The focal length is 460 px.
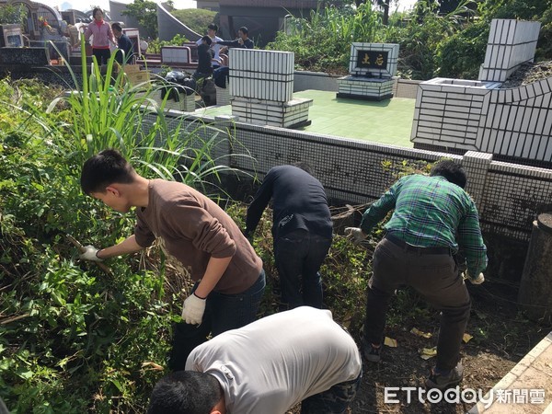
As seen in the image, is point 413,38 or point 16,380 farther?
point 413,38

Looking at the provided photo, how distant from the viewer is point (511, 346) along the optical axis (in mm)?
3504

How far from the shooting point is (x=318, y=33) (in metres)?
14.4

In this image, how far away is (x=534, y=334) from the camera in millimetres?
3609

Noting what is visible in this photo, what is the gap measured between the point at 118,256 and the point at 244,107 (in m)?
4.38

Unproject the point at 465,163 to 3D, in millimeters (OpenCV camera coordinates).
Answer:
(1703, -392, 4164)

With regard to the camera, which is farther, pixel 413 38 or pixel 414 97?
pixel 413 38

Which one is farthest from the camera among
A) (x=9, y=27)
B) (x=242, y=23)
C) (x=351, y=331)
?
(x=242, y=23)

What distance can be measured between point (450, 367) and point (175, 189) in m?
2.15

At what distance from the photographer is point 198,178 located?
3.26m

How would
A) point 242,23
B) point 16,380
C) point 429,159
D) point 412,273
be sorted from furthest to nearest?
1. point 242,23
2. point 429,159
3. point 412,273
4. point 16,380

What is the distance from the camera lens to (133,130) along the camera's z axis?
380cm

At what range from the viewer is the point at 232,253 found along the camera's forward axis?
2.27m

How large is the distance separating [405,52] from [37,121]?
12316mm

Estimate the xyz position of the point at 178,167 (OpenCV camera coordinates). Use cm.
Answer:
(-88, -36, 422)

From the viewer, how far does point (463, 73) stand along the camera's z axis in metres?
10.4

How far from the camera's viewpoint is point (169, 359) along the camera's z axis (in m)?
2.74

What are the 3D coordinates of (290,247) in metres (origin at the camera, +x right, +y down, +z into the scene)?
(0.10, 0.28, 3.18)

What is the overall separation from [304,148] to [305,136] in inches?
5.2

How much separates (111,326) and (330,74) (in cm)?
1010

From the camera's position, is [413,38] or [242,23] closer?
[413,38]

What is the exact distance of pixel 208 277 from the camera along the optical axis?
2.30m

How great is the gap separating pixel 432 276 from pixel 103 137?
2317mm
